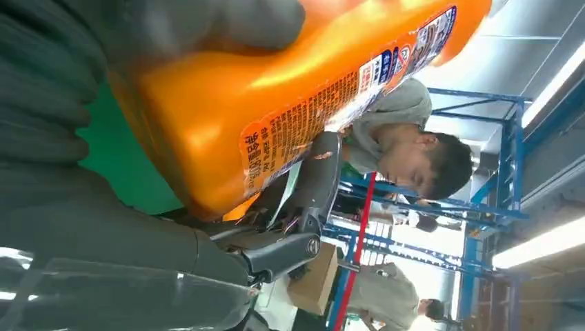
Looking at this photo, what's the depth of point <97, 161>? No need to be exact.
28 cm.
